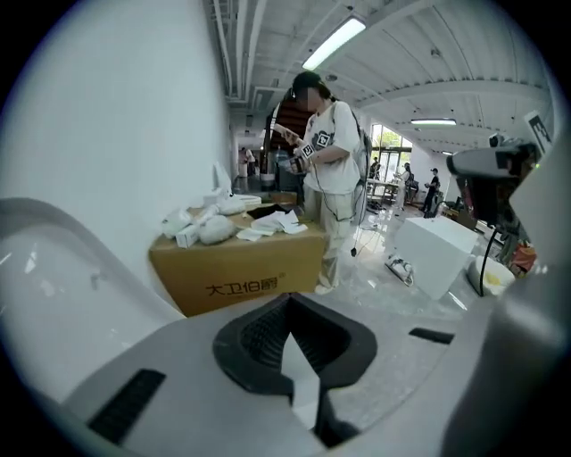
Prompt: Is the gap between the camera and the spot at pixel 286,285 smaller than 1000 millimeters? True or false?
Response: True

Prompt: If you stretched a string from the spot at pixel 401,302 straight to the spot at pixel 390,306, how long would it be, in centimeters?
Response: 14.8 centimeters

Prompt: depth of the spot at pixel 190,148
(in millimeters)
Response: 893 millimeters

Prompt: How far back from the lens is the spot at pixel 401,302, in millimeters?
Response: 916 millimeters

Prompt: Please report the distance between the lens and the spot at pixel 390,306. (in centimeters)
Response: 89.5 centimeters

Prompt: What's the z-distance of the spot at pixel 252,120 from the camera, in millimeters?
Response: 3922 millimeters

